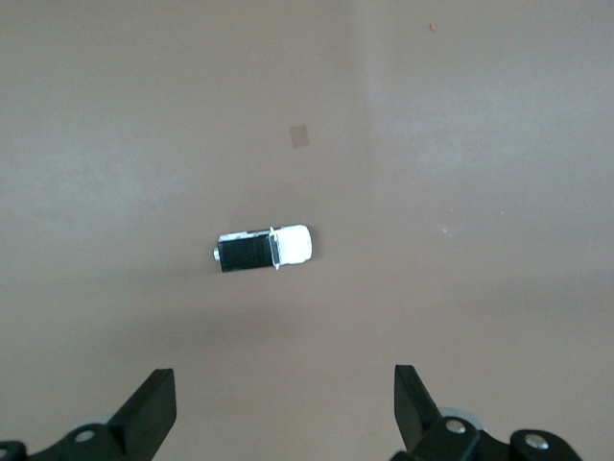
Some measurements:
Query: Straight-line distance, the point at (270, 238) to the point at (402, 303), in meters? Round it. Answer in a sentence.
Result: As the crow flies, the point at (270, 238) to the point at (402, 303) is 0.21 meters.
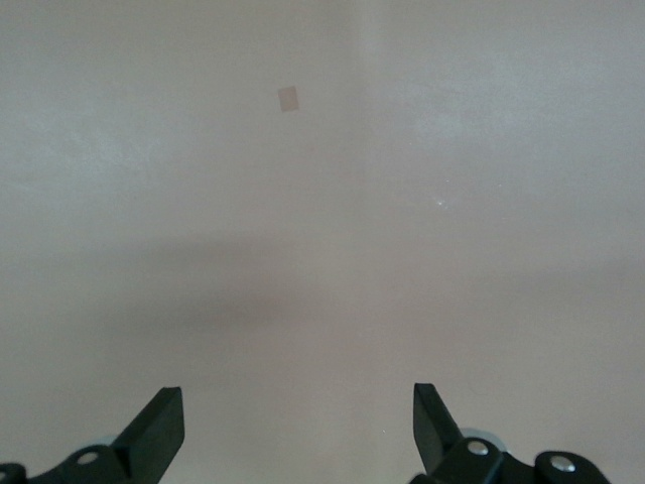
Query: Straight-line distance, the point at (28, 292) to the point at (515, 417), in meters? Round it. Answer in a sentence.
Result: As the crow flies, the point at (28, 292) to the point at (515, 417) is 0.76 meters.
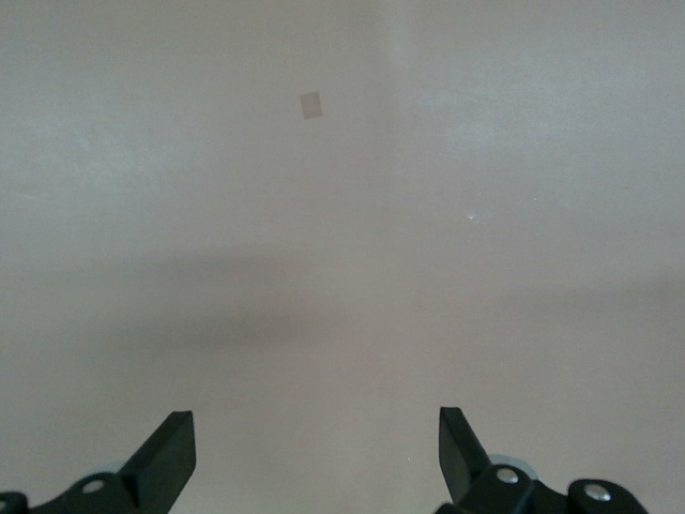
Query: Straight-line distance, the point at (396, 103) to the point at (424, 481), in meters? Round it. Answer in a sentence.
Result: As the crow flies, the point at (396, 103) to the point at (424, 481) is 0.53 meters.
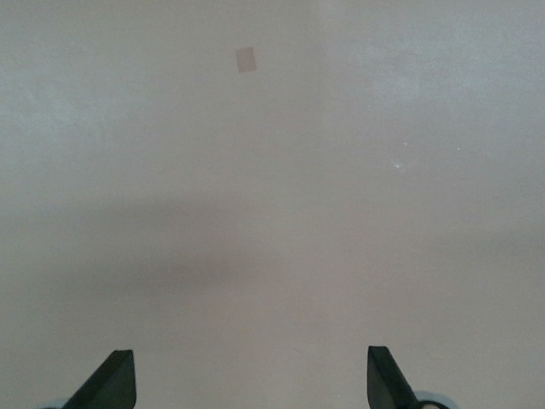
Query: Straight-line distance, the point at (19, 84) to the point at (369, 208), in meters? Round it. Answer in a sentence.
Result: As the crow flies, the point at (19, 84) to the point at (369, 208) is 0.50 meters.
